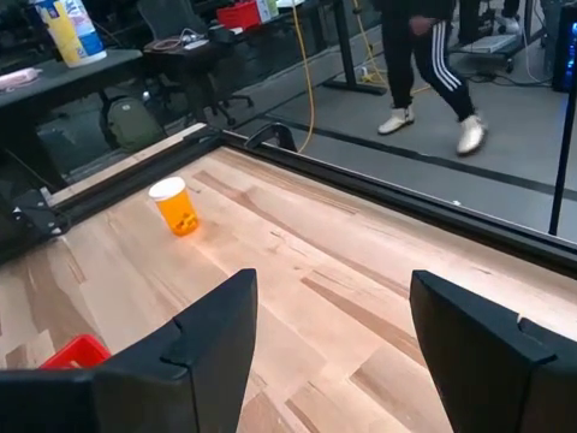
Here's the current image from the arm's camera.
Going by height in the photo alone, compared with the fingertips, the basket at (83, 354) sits lower.
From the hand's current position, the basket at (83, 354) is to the left.
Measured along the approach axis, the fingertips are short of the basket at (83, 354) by 159 mm.
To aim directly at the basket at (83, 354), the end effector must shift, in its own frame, down.
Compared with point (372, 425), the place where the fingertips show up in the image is higher.
